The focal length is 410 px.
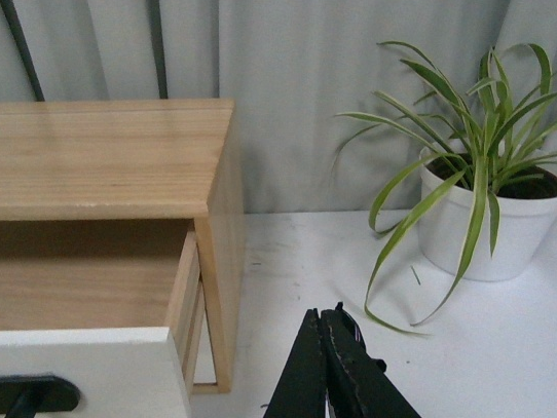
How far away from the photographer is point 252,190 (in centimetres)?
65.1

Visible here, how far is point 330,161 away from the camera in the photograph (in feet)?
2.039

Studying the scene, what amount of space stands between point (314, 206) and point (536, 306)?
33.4 centimetres

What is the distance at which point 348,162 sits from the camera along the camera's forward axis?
62.1 cm

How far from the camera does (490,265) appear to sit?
50.9cm

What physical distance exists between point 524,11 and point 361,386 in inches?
22.55

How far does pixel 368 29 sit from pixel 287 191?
0.259 meters

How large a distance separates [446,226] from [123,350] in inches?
16.84

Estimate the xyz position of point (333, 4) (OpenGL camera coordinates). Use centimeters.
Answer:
(6.5, 24.3, -49.6)

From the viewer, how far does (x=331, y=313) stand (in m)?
0.094

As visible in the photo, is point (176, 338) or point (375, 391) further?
point (176, 338)

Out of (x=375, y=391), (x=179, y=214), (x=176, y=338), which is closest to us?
(x=375, y=391)

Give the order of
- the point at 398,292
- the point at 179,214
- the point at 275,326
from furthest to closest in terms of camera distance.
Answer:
the point at 398,292, the point at 275,326, the point at 179,214

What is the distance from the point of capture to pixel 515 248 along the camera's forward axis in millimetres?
492

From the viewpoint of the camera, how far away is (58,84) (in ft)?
1.745

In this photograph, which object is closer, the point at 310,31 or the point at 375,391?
the point at 375,391

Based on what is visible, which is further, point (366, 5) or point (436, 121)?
point (436, 121)

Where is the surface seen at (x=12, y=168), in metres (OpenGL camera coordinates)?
(-0.217, 0.033, -0.329)

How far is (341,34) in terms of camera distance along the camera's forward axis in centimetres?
51.7

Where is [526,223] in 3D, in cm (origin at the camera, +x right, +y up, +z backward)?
(28.1, -1.7, -46.6)

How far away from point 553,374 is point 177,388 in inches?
15.43

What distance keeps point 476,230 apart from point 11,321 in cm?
42.6

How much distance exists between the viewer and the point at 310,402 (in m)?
0.065
